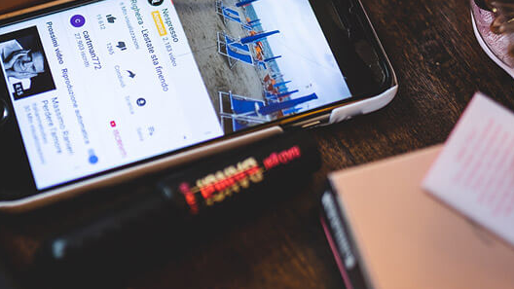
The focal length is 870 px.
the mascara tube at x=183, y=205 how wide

That'd be about 2.0 centimeters.

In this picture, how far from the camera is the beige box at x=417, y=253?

Roughly 26.2 centimeters from the viewpoint.

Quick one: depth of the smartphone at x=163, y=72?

Its depth is about 30.3 centimeters.

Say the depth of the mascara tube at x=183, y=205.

27.2 centimeters.

